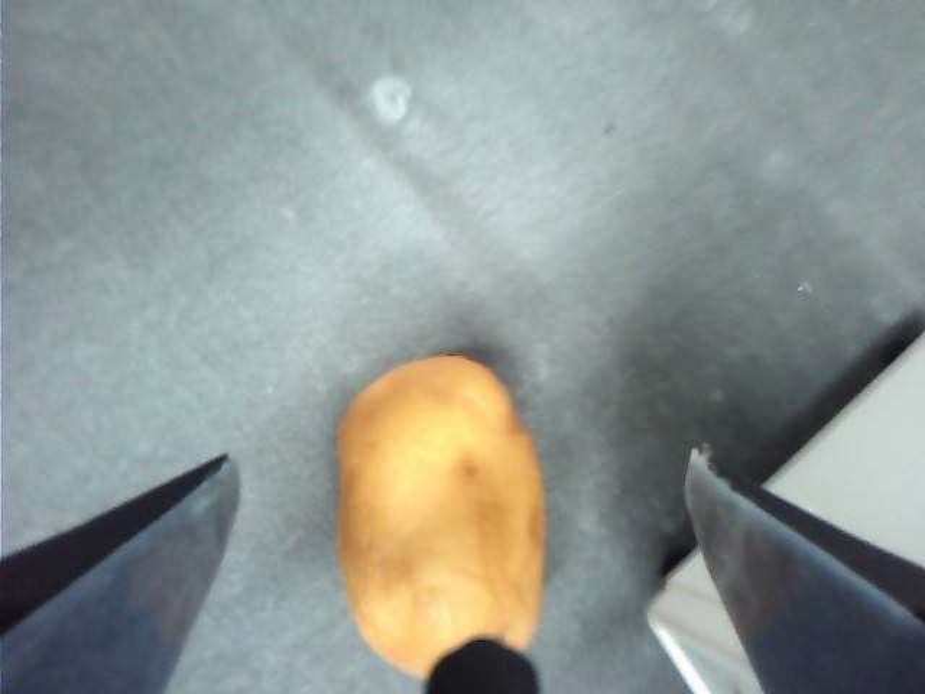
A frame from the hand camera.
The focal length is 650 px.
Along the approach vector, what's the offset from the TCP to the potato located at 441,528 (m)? 0.019
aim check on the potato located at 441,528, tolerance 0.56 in Nope.
